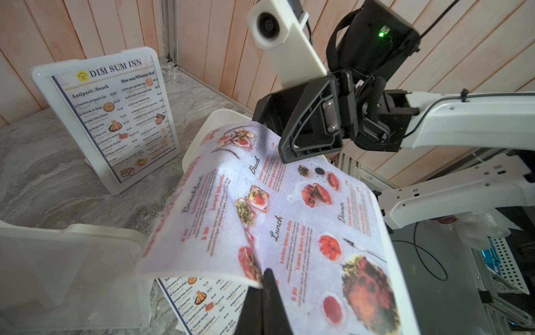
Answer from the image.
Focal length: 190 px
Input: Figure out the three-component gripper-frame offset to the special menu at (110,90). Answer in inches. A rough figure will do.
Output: Left by 9 inches, up by 2 inches and forward by 10 inches.
